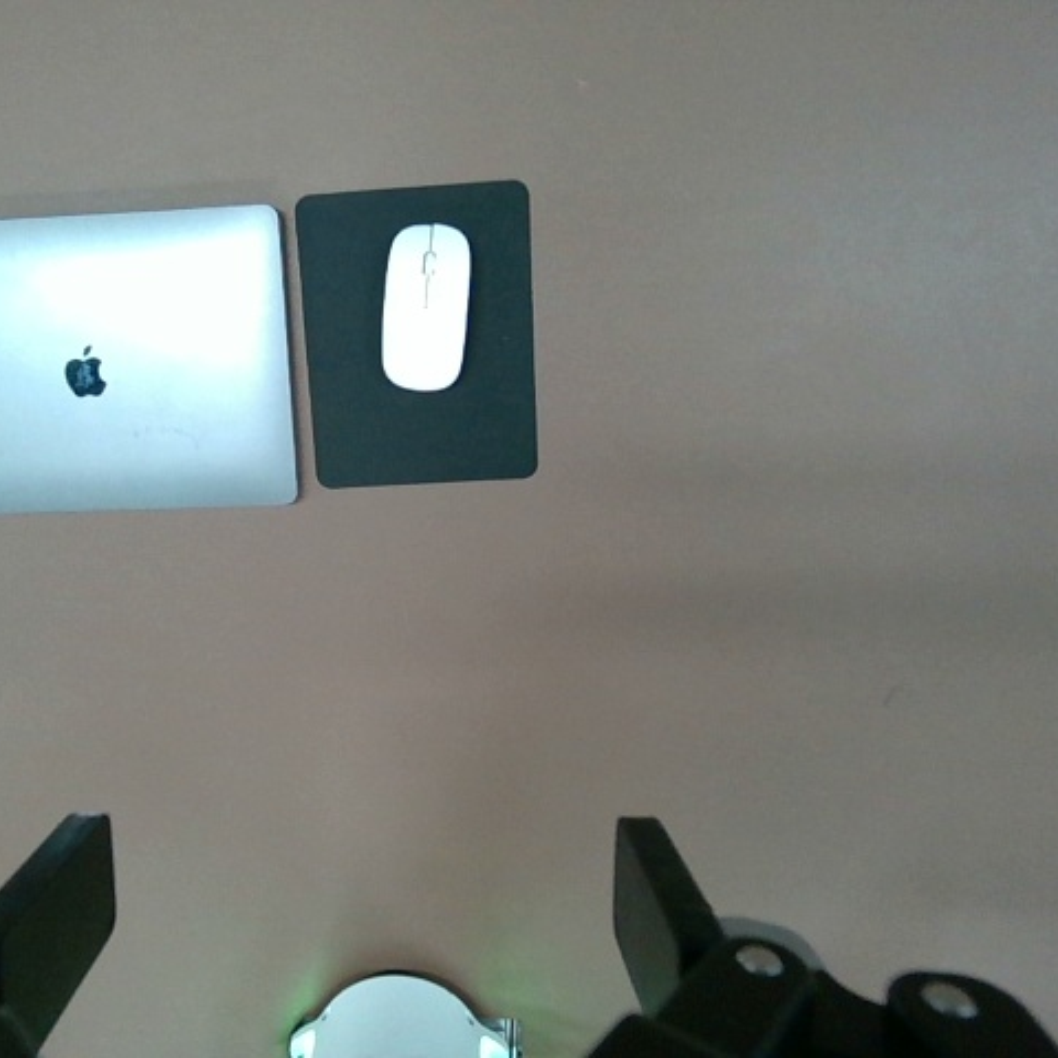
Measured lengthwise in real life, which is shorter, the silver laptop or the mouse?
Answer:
The mouse
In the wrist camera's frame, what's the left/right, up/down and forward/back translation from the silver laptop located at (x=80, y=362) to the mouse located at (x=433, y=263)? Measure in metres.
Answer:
Right 0.257 m, up 0.061 m, back 0.034 m
